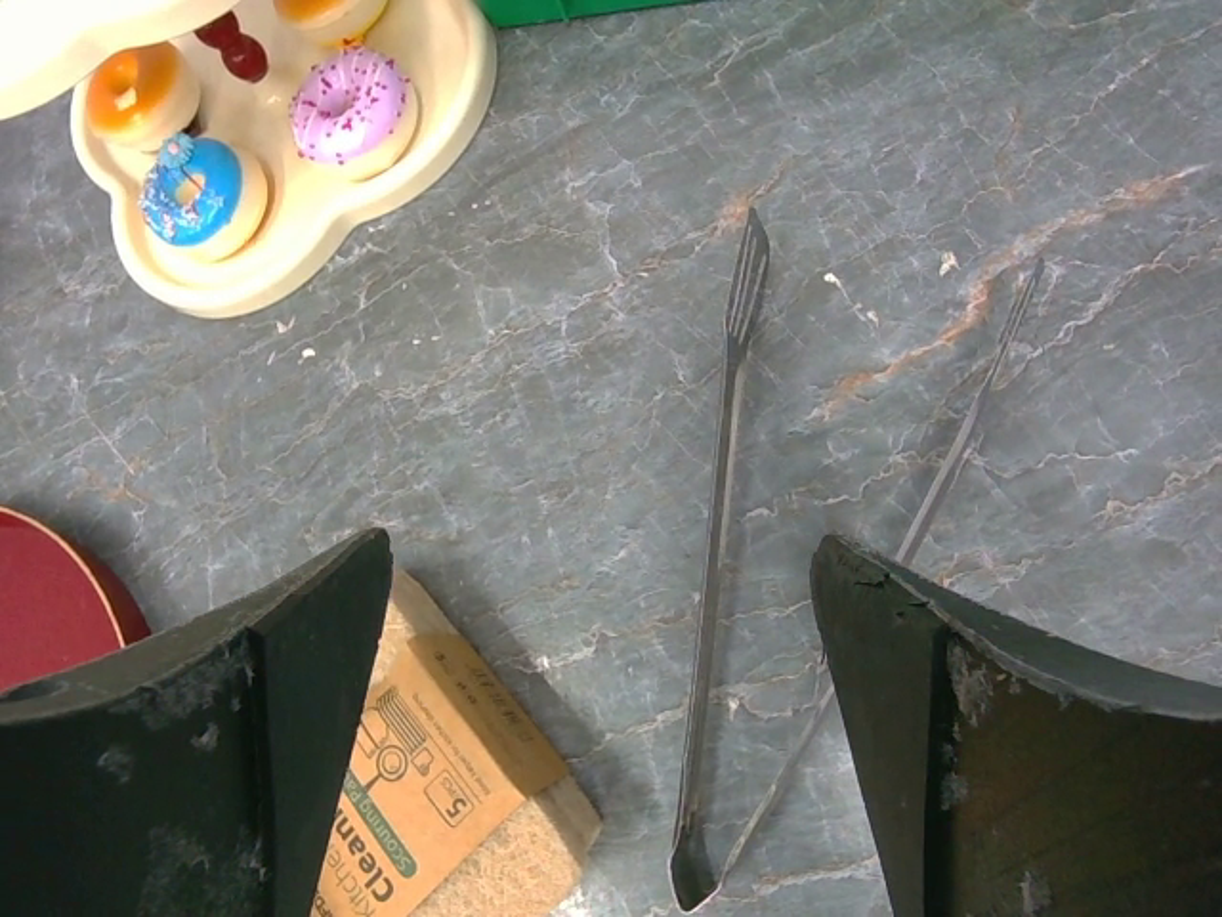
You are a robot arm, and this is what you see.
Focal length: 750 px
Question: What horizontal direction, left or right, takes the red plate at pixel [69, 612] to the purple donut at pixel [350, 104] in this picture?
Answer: right

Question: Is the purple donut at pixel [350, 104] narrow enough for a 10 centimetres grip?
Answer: yep

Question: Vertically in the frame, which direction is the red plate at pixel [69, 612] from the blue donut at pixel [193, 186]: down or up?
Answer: down

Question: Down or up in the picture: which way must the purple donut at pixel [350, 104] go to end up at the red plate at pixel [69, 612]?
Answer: down

